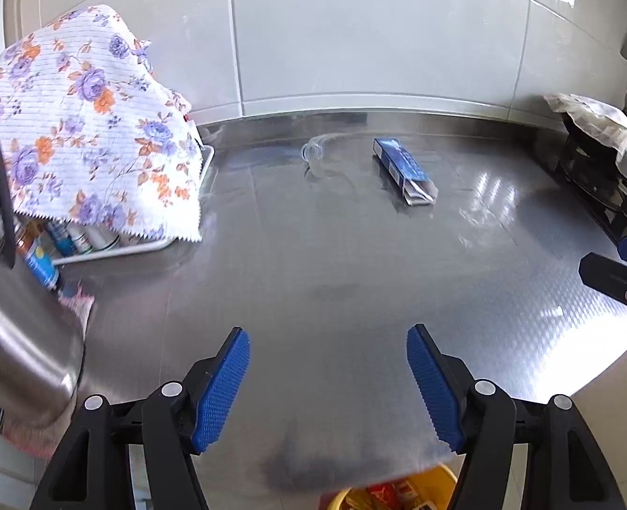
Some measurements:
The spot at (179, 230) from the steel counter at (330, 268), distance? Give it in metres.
0.172 metres or so.
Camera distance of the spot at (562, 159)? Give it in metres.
Its depth is about 0.456 metres.
